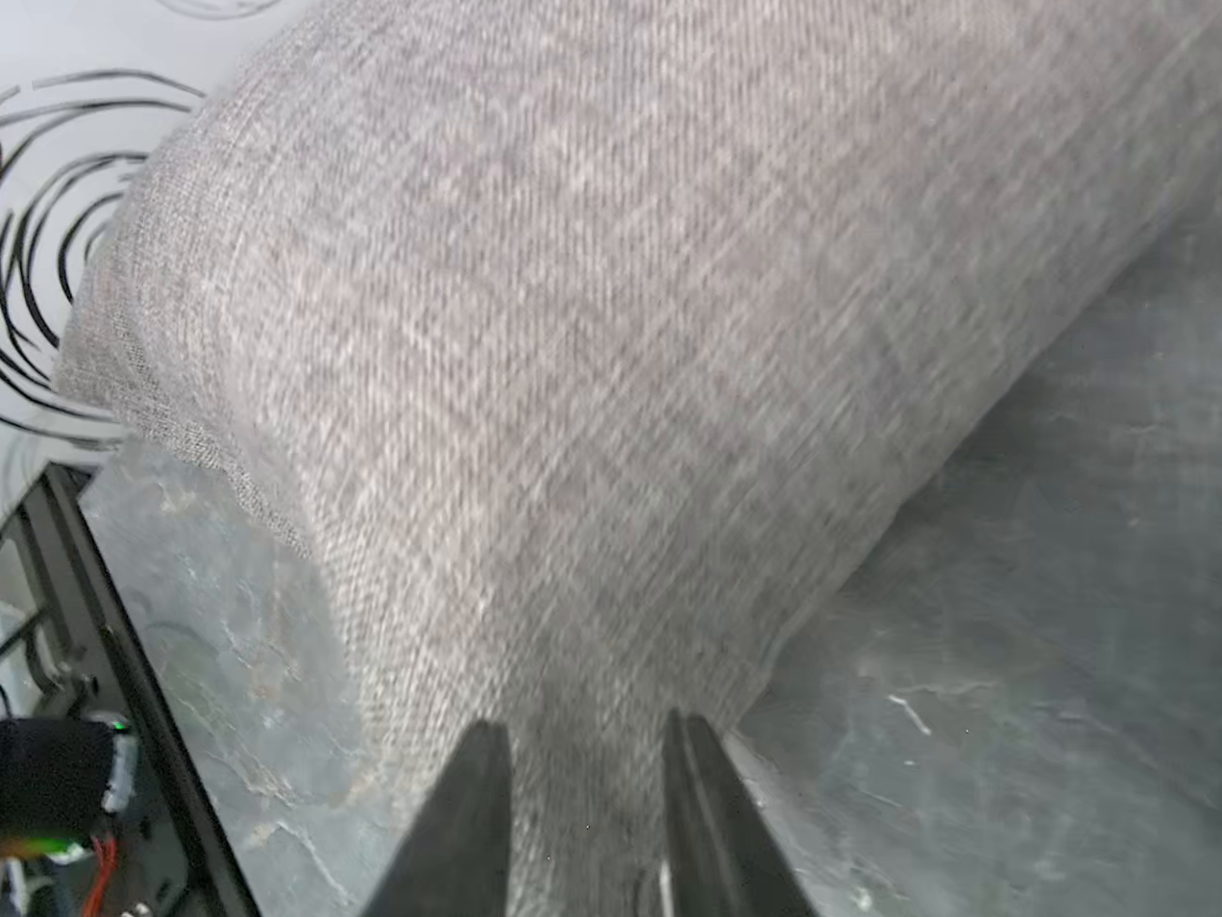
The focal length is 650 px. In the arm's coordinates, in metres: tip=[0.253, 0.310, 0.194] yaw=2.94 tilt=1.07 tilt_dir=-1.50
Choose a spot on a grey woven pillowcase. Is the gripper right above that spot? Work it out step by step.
Grey woven pillowcase: pixel (600, 257)
Where the gripper would land: (807, 781)
Gap right in the image ≈ 0.007 m (as if seen from straight overhead; perspective puts the point's pixel left of the landing spot)
Gap up in the image ≈ 0.078 m
Image right, in the arm's axes = (cos(yaw), sin(yaw)) = (cos(2.94), sin(2.94)) = (-0.980, 0.200)
Image up, in the arm's axes = (-sin(yaw), cos(yaw)) = (-0.200, -0.980)
Move = gap right × image right + gap up × image up = 0.007 × (-0.980, 0.200) + 0.078 × (-0.200, -0.980) = (-0.022, -0.075) m
New position = tip + move = (0.253, 0.310) + (-0.022, -0.075) = (0.231, 0.235) m
Length of the move = √((-0.022)² + (-0.075)²) = 0.078 m
Lined up (within 0.02 m)? 0.078 ≥ 0.02, so no
